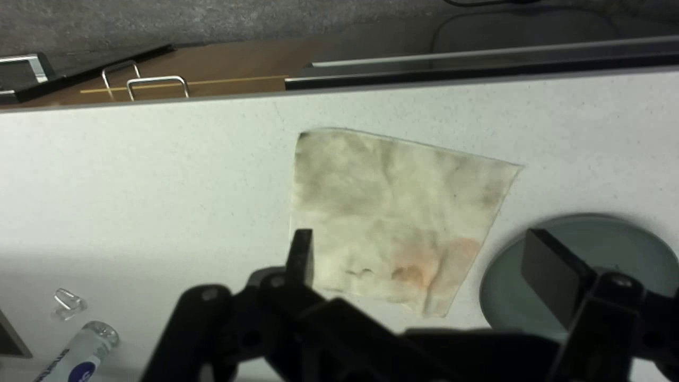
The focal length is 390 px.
Camera-wise, pixel (76, 211) or pixel (1, 79), which is closer? Pixel (76, 211).
What distance is pixel (338, 254) from the camera at? 61.3 centimeters.
Guess how far pixel (336, 135) is from the lens. 51.3 centimeters.
Please compute the straight-line distance between pixel (76, 211) and pixel (336, 135). 46.6 centimeters.
Depth to pixel (40, 153), please. 59.9 centimeters.
How far into the scene is pixel (169, 277), counting from the camera? 69.0 centimeters.
Tell me how far into the scene pixel (38, 36) sits, measured from the camera. 141.0 centimeters.
